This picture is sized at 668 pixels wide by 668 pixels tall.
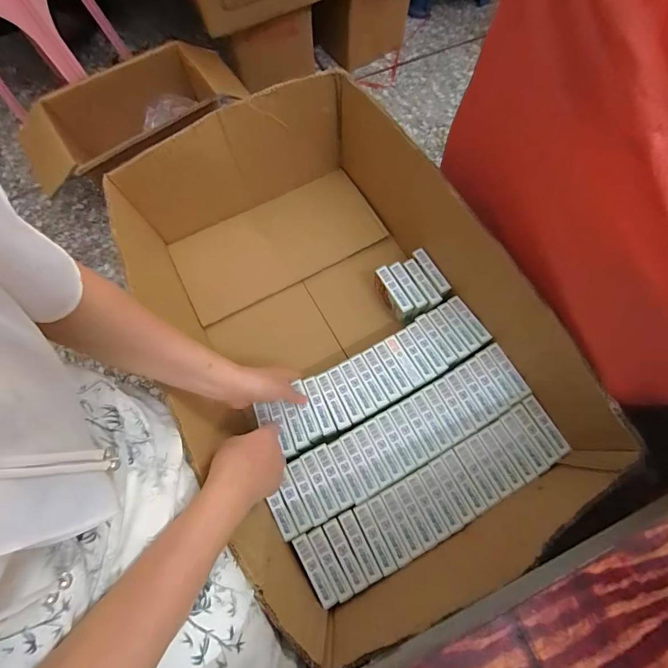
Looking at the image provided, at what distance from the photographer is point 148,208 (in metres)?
0.619

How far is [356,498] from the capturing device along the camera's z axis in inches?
18.91

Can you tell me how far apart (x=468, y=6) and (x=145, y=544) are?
1.987 m

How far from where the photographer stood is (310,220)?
2.933 ft

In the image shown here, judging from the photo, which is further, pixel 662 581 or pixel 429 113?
pixel 429 113

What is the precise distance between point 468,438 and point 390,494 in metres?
0.139

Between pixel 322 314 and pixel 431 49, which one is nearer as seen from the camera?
pixel 322 314

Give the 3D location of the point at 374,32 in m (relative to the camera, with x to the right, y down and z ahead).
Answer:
(0.153, -1.148, 1.302)

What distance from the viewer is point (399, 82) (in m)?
1.256

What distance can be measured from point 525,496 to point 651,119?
42.8 cm

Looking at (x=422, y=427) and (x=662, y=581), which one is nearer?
(x=662, y=581)

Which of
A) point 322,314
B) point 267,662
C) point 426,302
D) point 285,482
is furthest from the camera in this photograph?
point 322,314

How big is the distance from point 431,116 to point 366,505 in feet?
4.188

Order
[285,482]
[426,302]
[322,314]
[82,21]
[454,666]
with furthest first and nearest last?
[82,21]
[322,314]
[426,302]
[285,482]
[454,666]

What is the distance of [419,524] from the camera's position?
1.545 ft

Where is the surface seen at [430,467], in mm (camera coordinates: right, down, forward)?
(139, 192, 493)

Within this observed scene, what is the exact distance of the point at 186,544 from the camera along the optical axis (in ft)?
0.951

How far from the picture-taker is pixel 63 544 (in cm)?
25.5

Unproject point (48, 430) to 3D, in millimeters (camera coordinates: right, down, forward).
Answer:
(-174, 59, 209)

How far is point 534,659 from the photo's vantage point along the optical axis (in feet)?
0.786

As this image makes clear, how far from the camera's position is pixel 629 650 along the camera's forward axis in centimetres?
24.1

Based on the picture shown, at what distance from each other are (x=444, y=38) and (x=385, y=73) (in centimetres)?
28.1

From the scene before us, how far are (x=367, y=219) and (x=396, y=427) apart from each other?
0.566 metres
